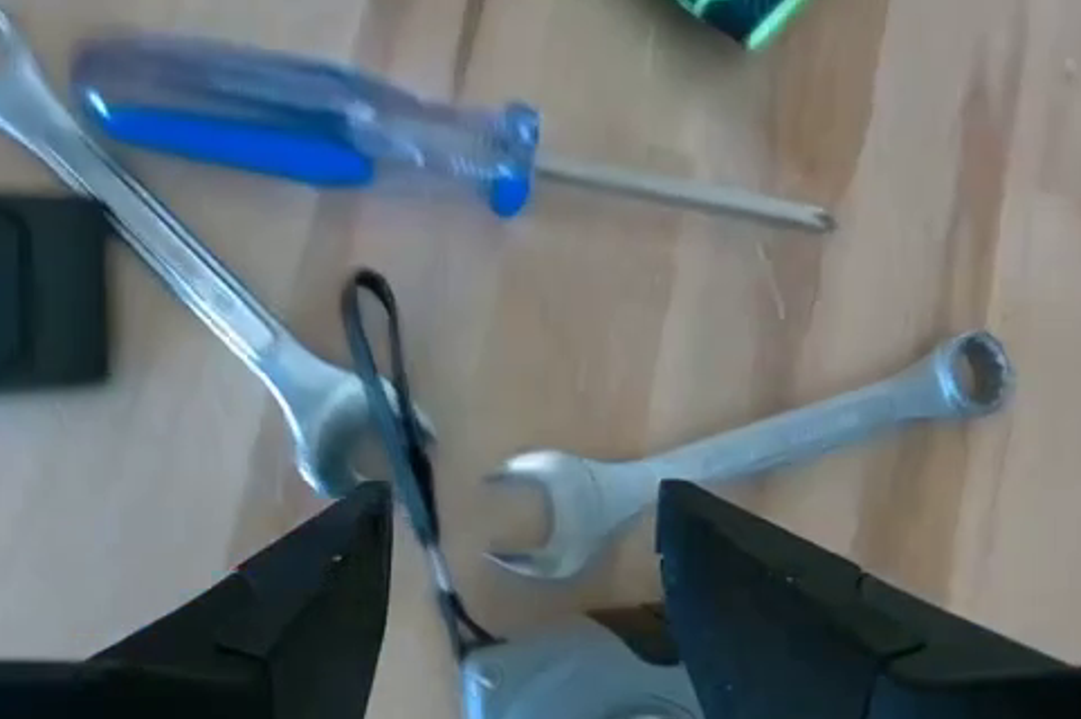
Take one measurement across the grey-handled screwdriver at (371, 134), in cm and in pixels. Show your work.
Real size ≈ 17.5 cm
Edge pixels: (72, 71), (826, 231)
Apparent size = √((826 - 72)² + (231 - 71)²) = 771 px
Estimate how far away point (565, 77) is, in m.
0.175
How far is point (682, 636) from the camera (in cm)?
9.6
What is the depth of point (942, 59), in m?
0.195
